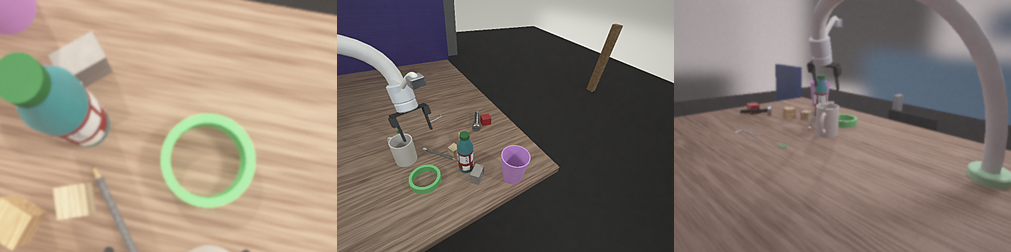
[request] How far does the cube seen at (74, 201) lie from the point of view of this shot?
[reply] 28 centimetres
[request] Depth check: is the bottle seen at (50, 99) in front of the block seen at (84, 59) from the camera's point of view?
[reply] yes
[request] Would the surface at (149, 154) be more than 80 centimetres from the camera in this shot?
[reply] no
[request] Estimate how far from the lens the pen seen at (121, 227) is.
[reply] 29 centimetres
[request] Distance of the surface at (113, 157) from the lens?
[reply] 32 centimetres
